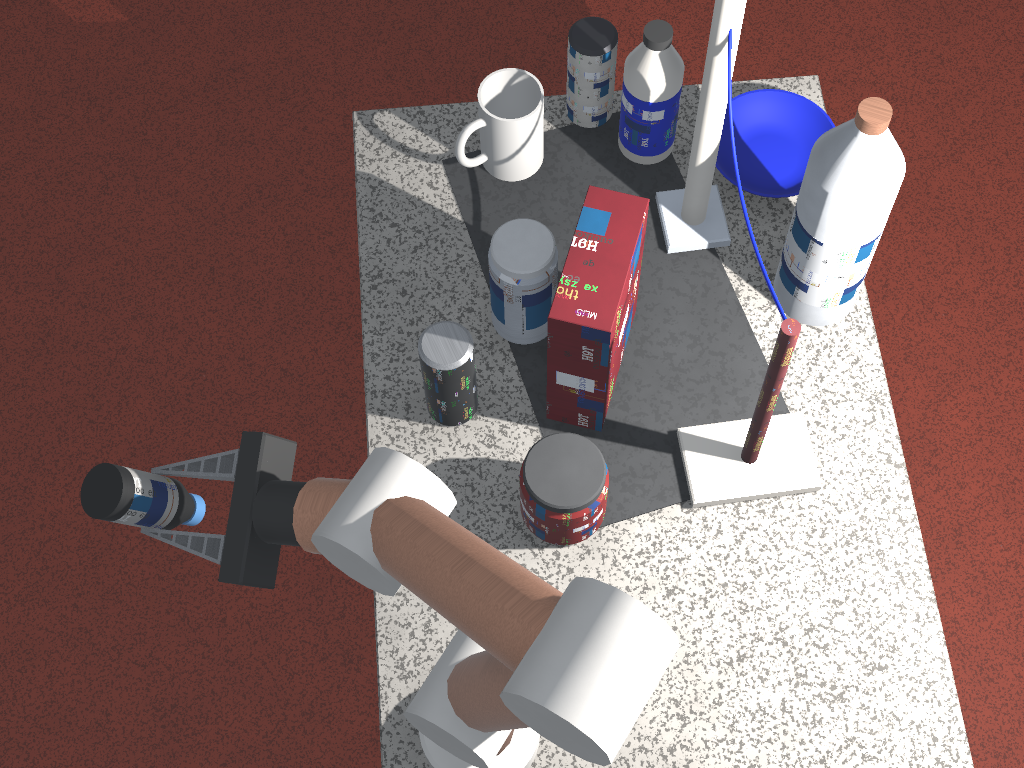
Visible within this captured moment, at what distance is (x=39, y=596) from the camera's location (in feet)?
6.995

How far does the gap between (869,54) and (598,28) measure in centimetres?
116.7

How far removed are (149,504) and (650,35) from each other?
67.5cm

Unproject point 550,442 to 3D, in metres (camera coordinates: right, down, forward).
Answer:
(0.036, 0.055, 1.369)

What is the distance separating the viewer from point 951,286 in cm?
234.3

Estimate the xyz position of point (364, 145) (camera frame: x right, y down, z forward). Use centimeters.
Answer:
(-16.7, -27.0, 164.4)

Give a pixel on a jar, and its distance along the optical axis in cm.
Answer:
[522, 279], 140.4 cm

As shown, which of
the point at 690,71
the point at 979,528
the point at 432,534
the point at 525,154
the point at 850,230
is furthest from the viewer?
the point at 690,71

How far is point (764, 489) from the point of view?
1430mm

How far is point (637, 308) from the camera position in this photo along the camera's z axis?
5.057 ft

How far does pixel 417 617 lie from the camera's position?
1395mm

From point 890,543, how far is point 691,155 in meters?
0.434

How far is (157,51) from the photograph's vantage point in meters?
2.583

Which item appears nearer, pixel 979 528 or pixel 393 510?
pixel 393 510

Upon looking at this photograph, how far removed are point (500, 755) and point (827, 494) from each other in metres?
0.419

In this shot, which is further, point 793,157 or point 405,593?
point 793,157

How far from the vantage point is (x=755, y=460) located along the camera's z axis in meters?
1.440

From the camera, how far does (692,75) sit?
2541 mm
